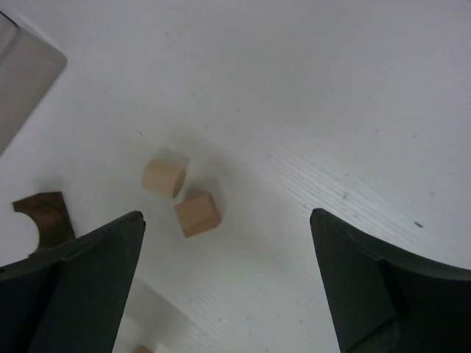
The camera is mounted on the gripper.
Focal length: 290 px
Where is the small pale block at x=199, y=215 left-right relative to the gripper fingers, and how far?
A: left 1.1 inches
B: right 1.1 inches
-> A
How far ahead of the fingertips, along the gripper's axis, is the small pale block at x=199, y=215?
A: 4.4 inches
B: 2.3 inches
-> B
